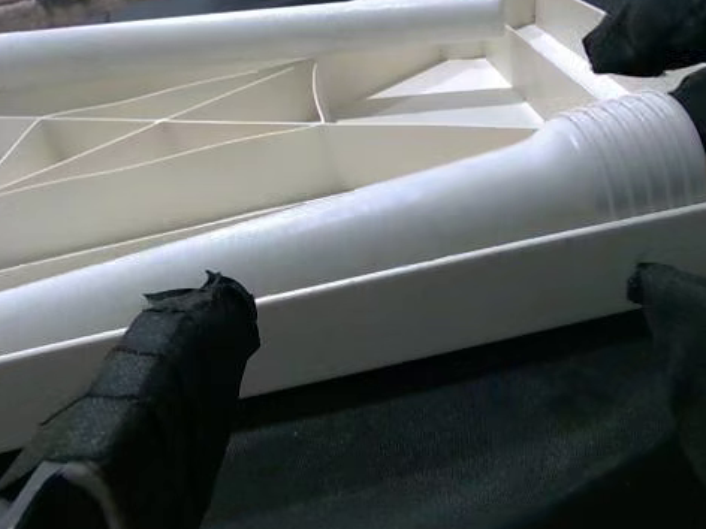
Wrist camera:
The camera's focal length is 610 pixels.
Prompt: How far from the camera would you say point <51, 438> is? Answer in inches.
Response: 2.5 in

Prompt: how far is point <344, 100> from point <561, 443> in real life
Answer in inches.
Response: 9.9 in

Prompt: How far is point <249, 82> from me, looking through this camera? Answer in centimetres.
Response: 34.7 cm

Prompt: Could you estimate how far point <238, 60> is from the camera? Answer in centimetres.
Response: 34.1 cm

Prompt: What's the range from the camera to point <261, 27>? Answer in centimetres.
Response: 32.9 cm

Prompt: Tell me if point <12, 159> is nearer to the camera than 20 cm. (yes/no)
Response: no

